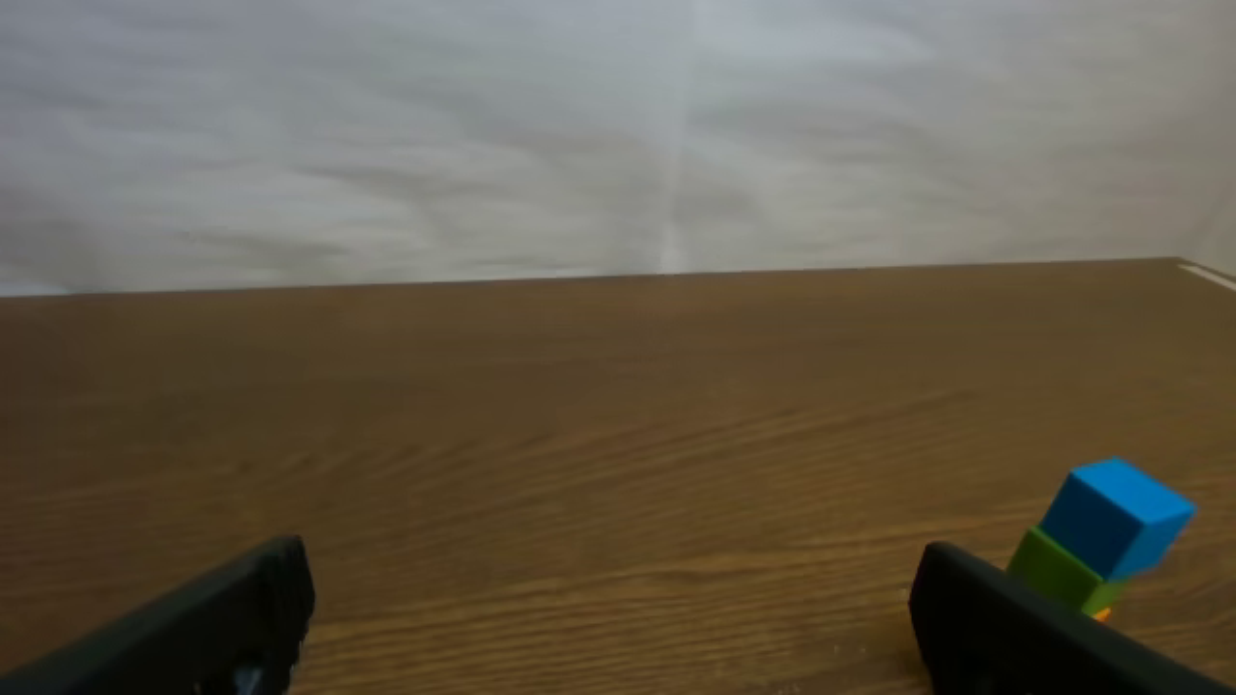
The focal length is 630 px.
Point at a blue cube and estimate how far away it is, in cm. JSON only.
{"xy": [1117, 518], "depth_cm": 20.9}
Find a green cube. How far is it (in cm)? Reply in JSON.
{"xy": [1045, 566], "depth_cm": 23.1}
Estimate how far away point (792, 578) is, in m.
0.325
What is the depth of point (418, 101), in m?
0.537
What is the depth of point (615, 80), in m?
0.570
